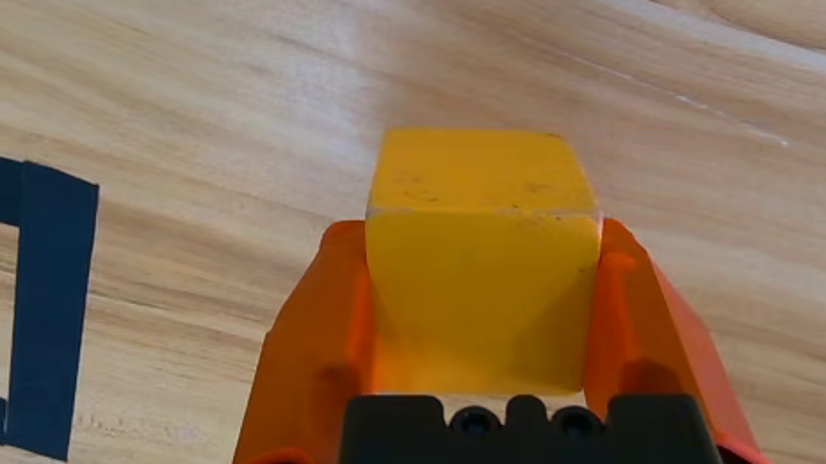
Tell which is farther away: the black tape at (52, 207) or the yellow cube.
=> black tape
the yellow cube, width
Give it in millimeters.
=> 40
